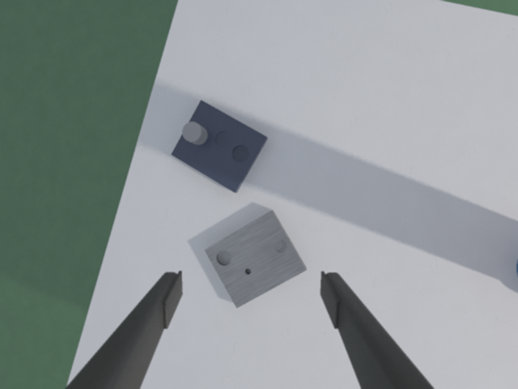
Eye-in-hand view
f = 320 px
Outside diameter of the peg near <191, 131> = 1.1 inches
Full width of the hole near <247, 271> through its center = 0.3 inches
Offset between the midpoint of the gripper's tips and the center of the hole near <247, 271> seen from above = 4.0 inches
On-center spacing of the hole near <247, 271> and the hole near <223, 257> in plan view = 1.5 inches
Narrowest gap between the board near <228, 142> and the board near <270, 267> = 1.9 inches
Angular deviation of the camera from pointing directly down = 9 degrees
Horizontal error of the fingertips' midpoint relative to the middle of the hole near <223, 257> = 4.6 inches
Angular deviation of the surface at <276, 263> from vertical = 90 degrees
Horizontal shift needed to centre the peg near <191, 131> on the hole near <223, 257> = 7.0 inches
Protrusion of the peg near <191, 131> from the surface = 1.1 inches
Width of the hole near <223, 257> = 0.9 inches
